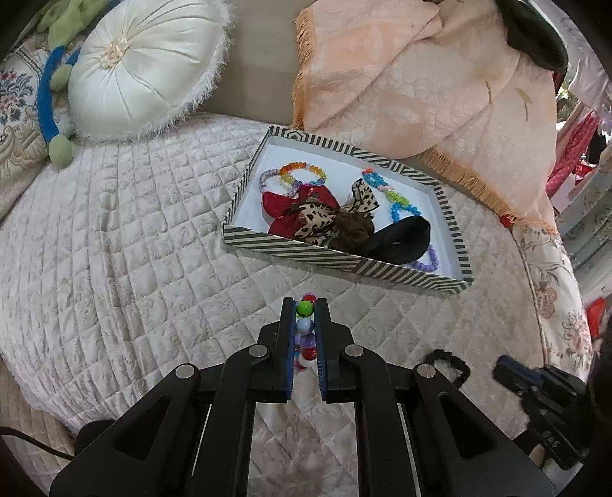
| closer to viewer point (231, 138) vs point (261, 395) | Point (261, 395). |
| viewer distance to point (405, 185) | 40.6 centimeters. |
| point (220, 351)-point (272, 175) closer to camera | Point (220, 351). |
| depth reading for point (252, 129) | 41.7 centimeters. |
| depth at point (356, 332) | 22.7 centimeters. |
